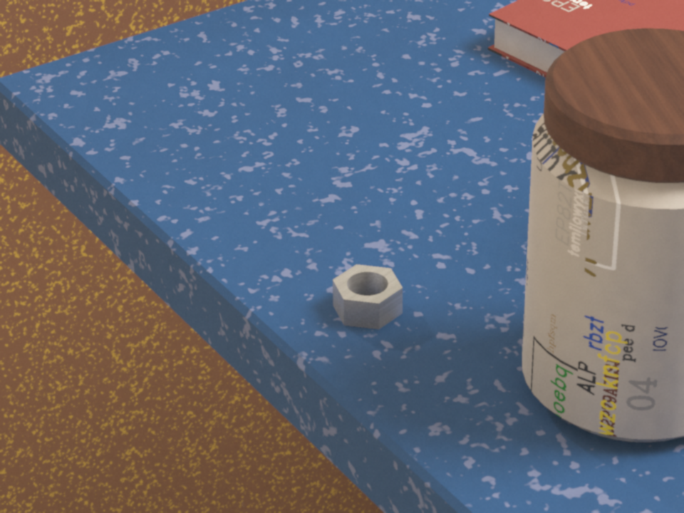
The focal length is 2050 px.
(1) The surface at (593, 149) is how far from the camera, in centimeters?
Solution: 53.7
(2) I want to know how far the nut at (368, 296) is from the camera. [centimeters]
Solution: 63.1
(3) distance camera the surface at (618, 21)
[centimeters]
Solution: 76.7
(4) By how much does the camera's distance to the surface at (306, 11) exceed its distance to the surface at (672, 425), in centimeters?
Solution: 23.2
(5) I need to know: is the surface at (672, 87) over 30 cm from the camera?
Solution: yep
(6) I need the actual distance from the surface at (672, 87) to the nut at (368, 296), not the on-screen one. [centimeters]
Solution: 12.9
